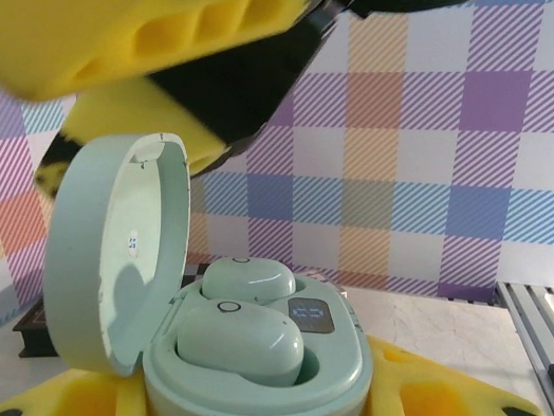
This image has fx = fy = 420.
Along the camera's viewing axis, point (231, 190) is 0.793 m out.
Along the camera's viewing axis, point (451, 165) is 0.678 m out.
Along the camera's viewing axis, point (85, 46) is 0.063 m out.
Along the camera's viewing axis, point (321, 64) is 0.681 m out.
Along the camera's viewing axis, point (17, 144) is 0.635 m out.
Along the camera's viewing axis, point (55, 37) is 0.063 m out.
